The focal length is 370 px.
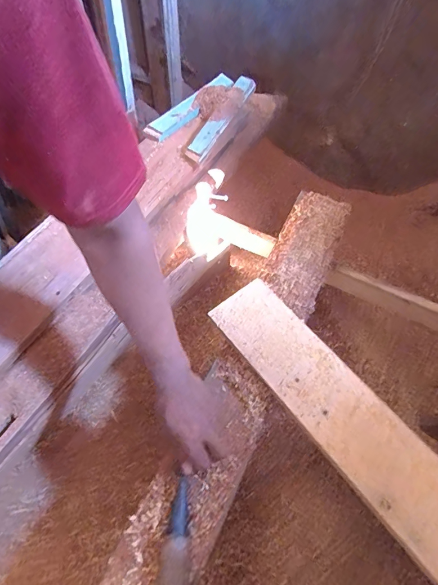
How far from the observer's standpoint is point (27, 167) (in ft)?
0.927

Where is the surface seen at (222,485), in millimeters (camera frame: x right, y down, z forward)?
(4, 272, 528)

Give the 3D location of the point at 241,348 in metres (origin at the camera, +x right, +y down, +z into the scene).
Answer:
(0.036, 0.089, 0.596)

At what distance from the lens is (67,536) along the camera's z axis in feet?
2.367

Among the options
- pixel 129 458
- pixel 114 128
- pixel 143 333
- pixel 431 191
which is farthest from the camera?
pixel 431 191

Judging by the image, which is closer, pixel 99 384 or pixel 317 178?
pixel 99 384

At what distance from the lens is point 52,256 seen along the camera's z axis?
63.3 centimetres

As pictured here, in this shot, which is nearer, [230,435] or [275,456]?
[230,435]

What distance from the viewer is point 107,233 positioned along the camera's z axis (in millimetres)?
383

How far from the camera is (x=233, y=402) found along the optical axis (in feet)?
1.957

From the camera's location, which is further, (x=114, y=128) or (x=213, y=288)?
(x=213, y=288)

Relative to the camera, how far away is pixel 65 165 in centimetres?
27.5

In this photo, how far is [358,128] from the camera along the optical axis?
125.6 centimetres

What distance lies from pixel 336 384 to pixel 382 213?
1.102 m

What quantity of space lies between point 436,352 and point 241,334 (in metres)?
0.903

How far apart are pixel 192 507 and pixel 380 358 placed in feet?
2.211

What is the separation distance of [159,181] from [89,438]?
1.795ft

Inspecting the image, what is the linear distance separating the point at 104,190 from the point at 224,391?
392 millimetres

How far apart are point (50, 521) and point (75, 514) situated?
1.83 inches

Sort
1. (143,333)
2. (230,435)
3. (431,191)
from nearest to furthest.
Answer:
(143,333), (230,435), (431,191)

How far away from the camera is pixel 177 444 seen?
0.791 m

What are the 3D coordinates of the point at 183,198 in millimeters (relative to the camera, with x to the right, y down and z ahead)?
(-77, -201, 800)

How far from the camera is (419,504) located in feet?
1.545
